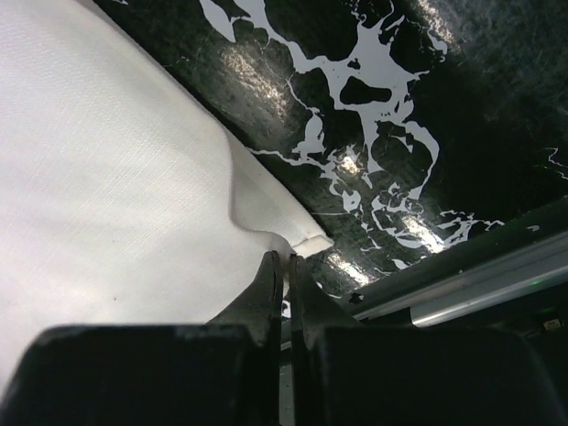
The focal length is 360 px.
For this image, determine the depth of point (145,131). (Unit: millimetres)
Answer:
About 150 mm.
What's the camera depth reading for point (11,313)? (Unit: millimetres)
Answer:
About 290 mm.
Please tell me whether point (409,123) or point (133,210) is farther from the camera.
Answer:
Point (133,210).
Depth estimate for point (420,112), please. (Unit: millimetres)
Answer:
About 129 mm.
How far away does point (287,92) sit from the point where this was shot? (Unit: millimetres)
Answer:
About 132 mm.
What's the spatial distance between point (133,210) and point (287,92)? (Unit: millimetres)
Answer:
About 102 mm.
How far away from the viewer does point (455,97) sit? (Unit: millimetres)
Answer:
About 123 mm.
